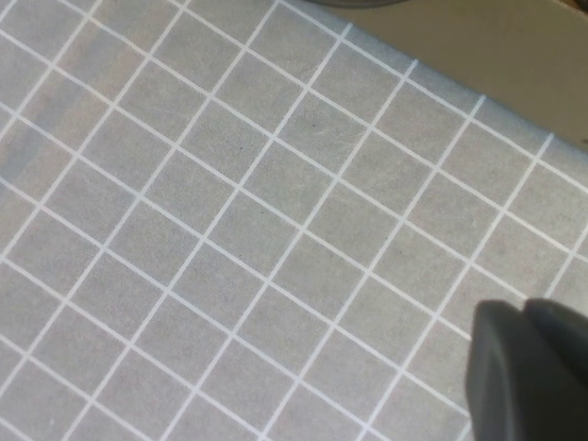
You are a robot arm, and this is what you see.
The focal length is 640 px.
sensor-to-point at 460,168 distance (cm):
40.7
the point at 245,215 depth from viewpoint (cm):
39.9
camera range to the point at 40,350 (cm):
38.3
